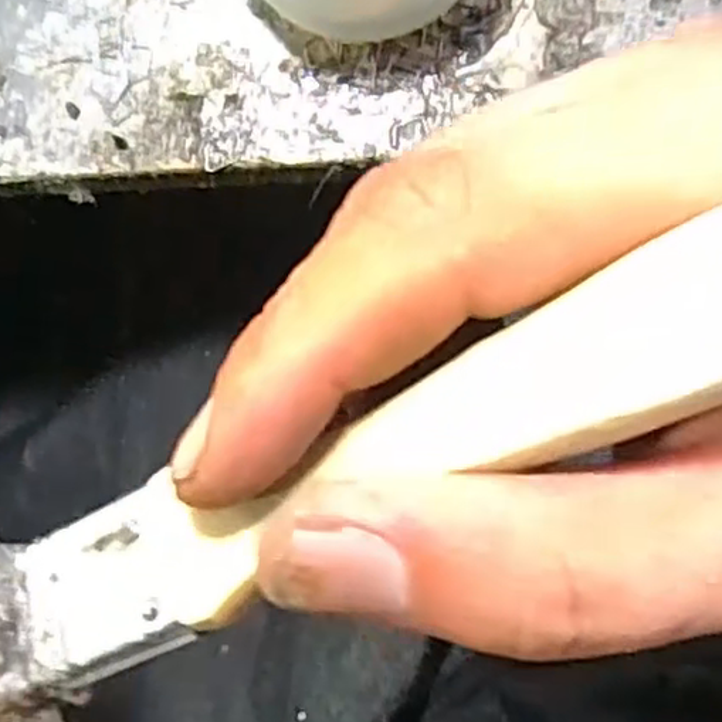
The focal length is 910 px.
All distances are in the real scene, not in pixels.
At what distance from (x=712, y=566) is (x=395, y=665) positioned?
305 millimetres

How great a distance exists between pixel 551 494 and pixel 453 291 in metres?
0.026

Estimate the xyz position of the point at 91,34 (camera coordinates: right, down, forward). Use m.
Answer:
(-0.099, -0.119, 0.324)

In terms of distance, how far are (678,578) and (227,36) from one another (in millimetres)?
272

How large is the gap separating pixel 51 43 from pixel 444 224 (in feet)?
0.902

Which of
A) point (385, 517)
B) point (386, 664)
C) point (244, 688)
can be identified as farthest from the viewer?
point (244, 688)

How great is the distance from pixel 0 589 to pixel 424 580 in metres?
0.073

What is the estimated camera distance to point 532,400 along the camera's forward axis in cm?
10.6

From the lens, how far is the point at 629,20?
0.315 meters

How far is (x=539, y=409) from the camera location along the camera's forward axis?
10.6 centimetres

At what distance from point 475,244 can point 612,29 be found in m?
0.248

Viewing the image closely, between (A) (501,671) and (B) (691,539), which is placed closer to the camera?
(B) (691,539)

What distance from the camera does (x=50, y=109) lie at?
0.323 metres

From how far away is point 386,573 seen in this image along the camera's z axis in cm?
10.5

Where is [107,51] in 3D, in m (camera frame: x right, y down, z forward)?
(-0.092, -0.112, 0.323)

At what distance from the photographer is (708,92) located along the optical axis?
0.350 feet

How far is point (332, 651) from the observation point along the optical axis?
1.323ft

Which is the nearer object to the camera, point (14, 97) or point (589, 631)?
point (589, 631)

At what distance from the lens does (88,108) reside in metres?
0.323

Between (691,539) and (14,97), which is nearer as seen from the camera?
(691,539)

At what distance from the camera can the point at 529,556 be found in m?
0.103

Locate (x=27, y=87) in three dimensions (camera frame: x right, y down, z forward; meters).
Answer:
(-0.122, -0.100, 0.325)

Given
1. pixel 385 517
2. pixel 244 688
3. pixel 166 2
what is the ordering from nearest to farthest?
1. pixel 385 517
2. pixel 166 2
3. pixel 244 688
